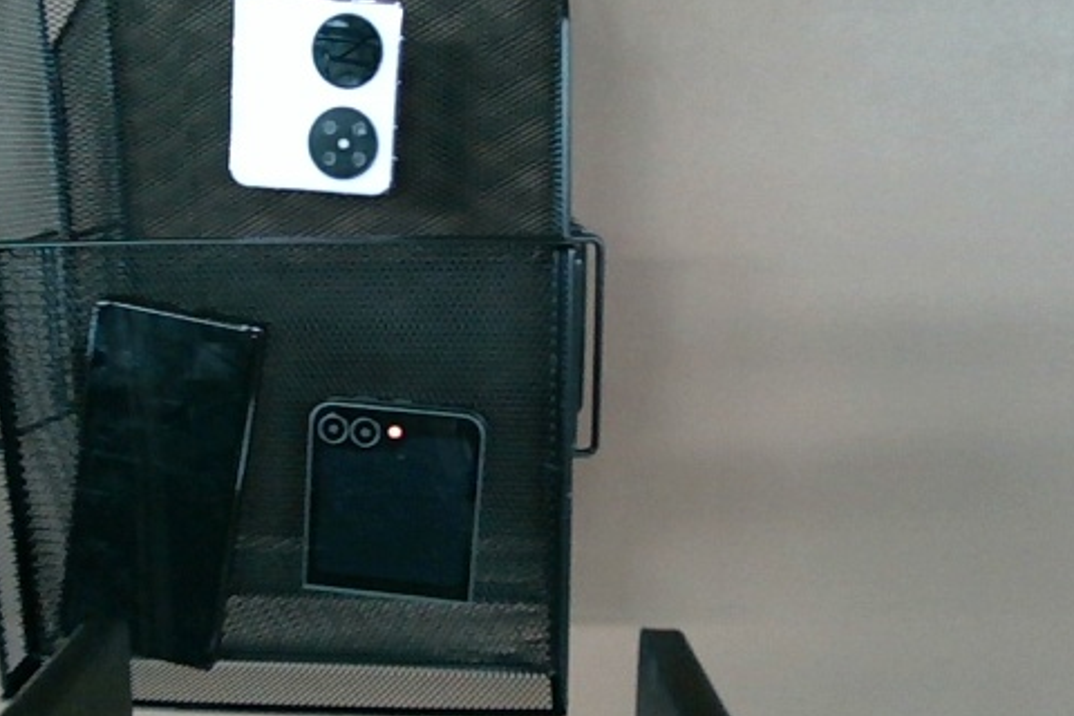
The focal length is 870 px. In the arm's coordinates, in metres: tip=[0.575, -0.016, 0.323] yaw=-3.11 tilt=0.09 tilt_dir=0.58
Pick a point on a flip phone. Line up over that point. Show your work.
Flip phone: at (392, 497)
Where the gripper would land: (451, 408)
Gap right in the image ≈ -0.024 m
Gap up in the image ≈ -0.038 m
Image right, in the arm's axes = (cos(yaw), sin(yaw)) = (cos(-3.11), sin(-3.11)) = (-1.000, -0.032)
Image up, in the arm's axes = (-sin(yaw), cos(yaw)) = (0.032, -1.000)
Move = gap right * image right + gap up * image up = -0.024 * (-1.000, -0.032) + (-0.038) * (0.032, -1.000) = (0.023, 0.039) m
Target = tip + move = (0.575, -0.016) + (0.023, 0.039) = (0.598, 0.023) m
Distance to move = sqrt(0.023^2 + 0.039^2) = 0.045 m
Lined up before the move (within 0.02 m)? 0.045 >= 0.02, so no
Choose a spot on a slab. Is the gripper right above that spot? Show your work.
Slab: at (164, 479)
Where the gripper would land: (451, 408)
Gap right in the image ≈ -0.124 m
Gap up in the image ≈ -0.034 m
Image right, in the arm's axes = (cos(yaw), sin(yaw)) = (cos(-3.11), sin(-3.11)) = (-1.000, -0.032)
Image up, in the arm's axes = (-sin(yaw), cos(yaw)) = (0.032, -1.000)
Move = gap right * image right + gap up * image up = -0.124 * (-1.000, -0.032) + (-0.034) * (0.032, -1.000) = (0.123, 0.038) m
Target = tip + move = (0.575, -0.016) + (0.123, 0.038) = (0.698, 0.022) m
Distance to move = sqrt(0.123^2 + 0.038^2) = 0.129 m
Lined up (within 0.02 m)? 0.129 >= 0.02, so no
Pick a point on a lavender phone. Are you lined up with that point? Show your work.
Lavender phone: at (316, 92)
Where the gripper would land: (451, 408)
Gap right in the image ≈ -0.060 m
Gap up in the image ≈ 0.130 m
Image right, in the arm's axes = (cos(yaw), sin(yaw)) = (cos(-3.11), sin(-3.11)) = (-1.000, -0.032)
Image up, in the arm's axes = (-sin(yaw), cos(yaw)) = (0.032, -1.000)
Move = gap right * image right + gap up * image up = -0.060 * (-1.000, -0.032) + 0.130 * (0.032, -1.000) = (0.064, -0.128) m
Target = tip + move = (0.575, -0.016) + (0.064, -0.128) = (0.639, -0.144) m
Distance to move = sqrt(0.064^2 + (-0.128)^2) = 0.143 m
Lined up (within 0.02 m)? 0.143 >= 0.02, so no
